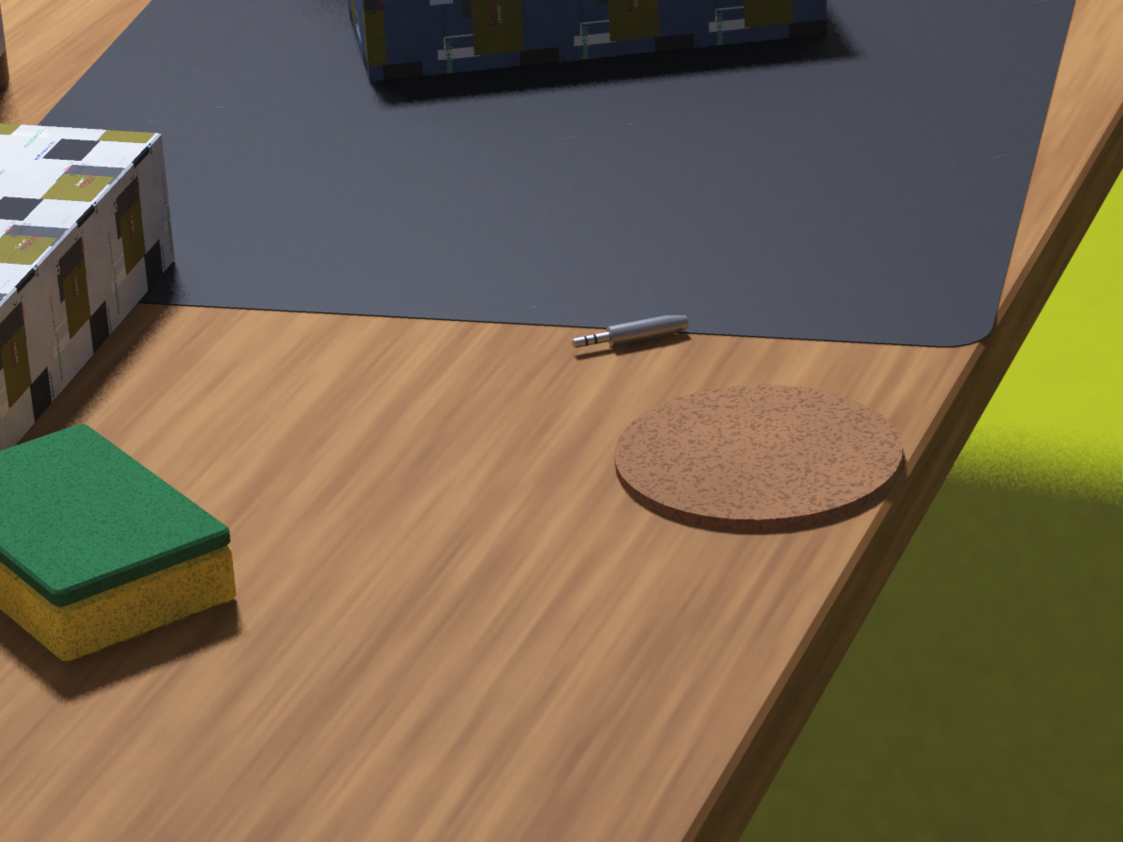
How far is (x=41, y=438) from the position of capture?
44.08 inches

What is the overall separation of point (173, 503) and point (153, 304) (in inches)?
8.23

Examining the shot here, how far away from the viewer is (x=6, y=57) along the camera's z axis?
147.6cm

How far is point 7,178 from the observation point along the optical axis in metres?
1.246

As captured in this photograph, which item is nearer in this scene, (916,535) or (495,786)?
(495,786)

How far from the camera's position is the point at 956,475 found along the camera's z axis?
8.382ft

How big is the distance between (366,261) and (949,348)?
0.758 feet

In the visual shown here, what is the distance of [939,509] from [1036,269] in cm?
124.5

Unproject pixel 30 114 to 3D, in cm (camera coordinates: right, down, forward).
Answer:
(-22.4, -13.0, 144.5)

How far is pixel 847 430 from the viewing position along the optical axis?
1.146 m

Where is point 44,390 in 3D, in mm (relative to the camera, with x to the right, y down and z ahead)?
(-180, -11, 1191)

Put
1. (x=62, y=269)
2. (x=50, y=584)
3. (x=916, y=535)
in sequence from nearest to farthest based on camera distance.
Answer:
(x=50, y=584), (x=62, y=269), (x=916, y=535)

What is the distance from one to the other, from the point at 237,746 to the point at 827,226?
0.400m

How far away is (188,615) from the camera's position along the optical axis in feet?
3.481

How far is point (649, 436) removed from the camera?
114.9cm

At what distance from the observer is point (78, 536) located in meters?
1.059

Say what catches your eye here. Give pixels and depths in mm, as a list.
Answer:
- plug (635, 331): 1217 mm
